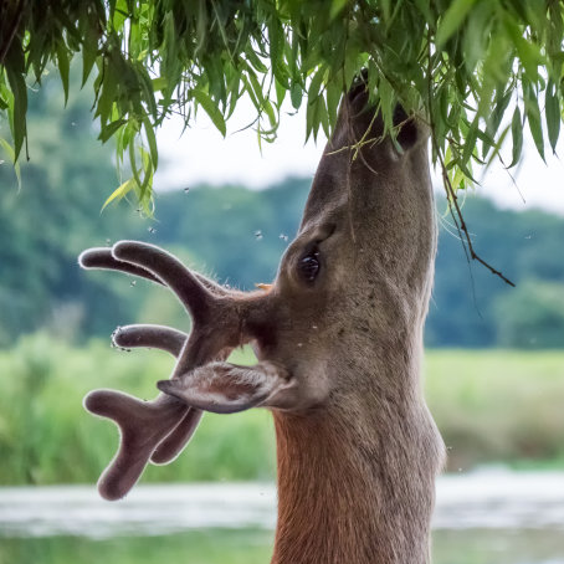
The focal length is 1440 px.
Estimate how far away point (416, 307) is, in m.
1.824
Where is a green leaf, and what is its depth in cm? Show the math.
Position in the image: (533, 118)
Endpoints: (523, 80), (544, 160)
Size in the image = √((544 - 523)² + (160 - 80)²) = 83 px
Real size ≈ 9.2 cm
Depth = focal length × real size / size in the image = 1440 × 9.2 / 83 = 159.6 cm
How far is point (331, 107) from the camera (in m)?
1.767
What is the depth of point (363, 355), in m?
1.781
